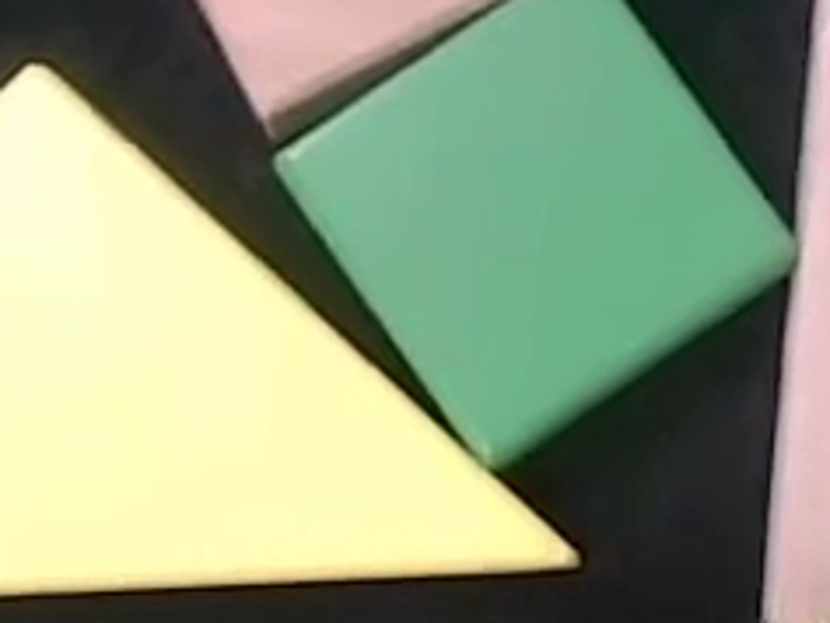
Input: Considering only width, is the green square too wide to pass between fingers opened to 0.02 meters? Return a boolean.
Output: true
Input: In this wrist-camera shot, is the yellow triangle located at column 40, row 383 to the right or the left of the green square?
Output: left
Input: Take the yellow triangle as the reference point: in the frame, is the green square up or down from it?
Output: up
